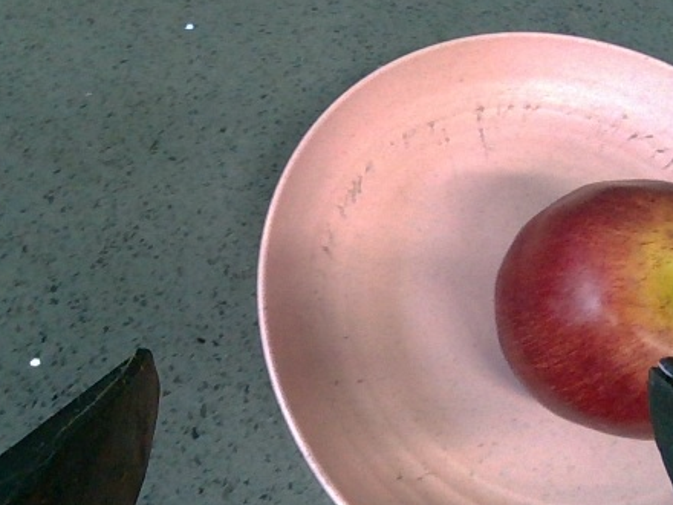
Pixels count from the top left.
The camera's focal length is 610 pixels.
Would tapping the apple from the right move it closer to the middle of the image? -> yes
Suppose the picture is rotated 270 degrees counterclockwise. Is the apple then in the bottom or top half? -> bottom
